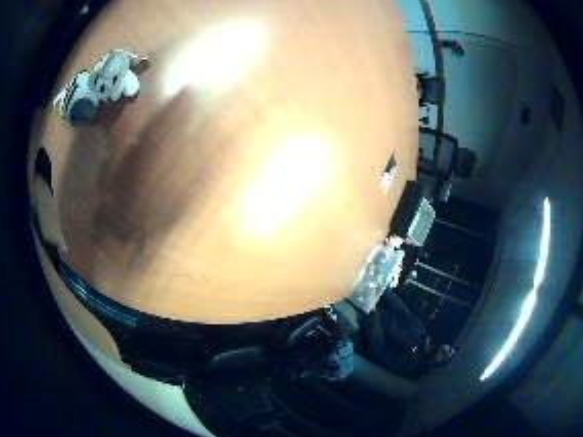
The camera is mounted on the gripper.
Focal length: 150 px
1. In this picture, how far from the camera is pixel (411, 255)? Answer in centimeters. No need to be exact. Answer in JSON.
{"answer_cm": 122}
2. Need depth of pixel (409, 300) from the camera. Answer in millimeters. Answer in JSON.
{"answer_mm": 3578}
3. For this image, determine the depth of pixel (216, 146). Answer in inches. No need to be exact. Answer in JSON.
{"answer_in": 7}
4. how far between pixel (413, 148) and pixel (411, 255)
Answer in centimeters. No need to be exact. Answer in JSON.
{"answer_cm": 97}
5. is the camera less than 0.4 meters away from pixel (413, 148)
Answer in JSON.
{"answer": false}
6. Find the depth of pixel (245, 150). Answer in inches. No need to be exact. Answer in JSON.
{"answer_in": 7}
